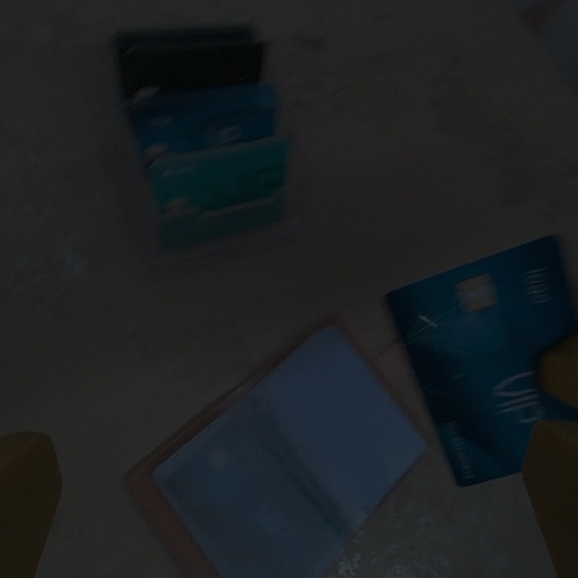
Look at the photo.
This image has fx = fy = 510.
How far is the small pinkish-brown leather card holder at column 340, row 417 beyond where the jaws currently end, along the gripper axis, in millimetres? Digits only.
159
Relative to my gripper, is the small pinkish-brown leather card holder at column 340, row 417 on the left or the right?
right
